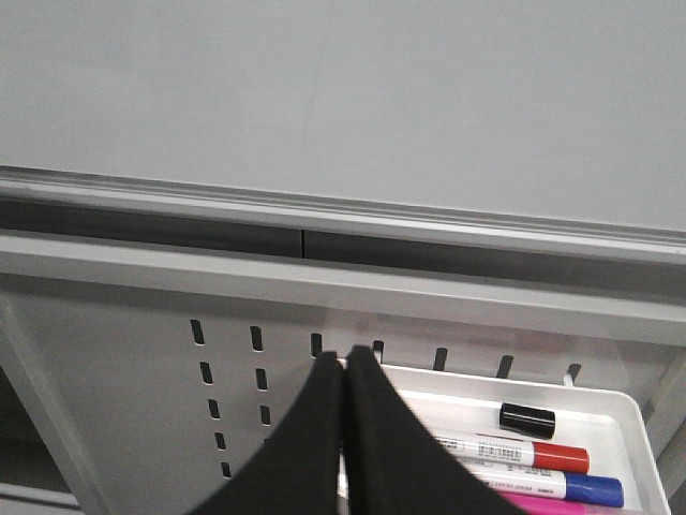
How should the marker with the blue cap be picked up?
It should be gripped gently around its barrel so that the cap is not pulled off.
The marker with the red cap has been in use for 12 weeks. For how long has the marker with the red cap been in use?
12 weeks.
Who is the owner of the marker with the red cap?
The photo cannot show that.
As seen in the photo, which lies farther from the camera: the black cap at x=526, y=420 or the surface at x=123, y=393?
the surface at x=123, y=393
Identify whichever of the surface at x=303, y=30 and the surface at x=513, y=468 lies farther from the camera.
the surface at x=513, y=468
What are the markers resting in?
The markers are resting in a white tray.
